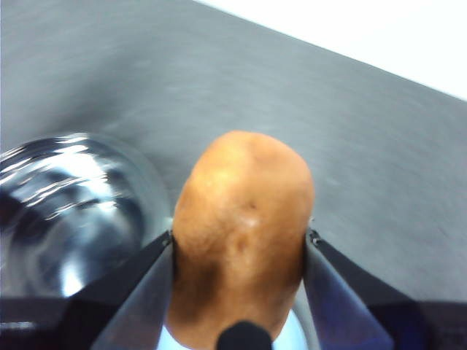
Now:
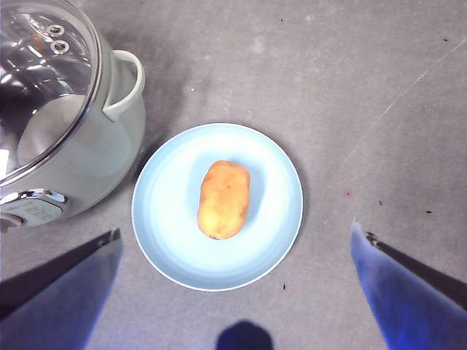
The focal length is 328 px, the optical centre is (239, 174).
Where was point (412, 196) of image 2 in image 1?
out of view
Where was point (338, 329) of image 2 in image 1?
on the gripper
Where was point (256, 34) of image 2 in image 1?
hidden
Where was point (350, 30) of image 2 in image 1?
[365, 201]
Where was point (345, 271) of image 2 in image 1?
out of view
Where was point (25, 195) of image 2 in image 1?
out of view
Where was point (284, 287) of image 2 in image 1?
moved
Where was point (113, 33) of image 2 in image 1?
[155, 153]
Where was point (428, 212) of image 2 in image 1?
out of view
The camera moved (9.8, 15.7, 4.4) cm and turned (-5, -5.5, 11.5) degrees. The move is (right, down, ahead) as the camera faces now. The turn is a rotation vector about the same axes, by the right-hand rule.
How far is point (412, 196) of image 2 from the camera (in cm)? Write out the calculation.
In image 1: out of view, so can't triangulate
Estimated depth ≈ 38.7 cm
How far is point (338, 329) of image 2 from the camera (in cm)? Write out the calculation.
In image 1: it moves with the camera, so can't triangulate
Estimated depth ≈ 5.3 cm
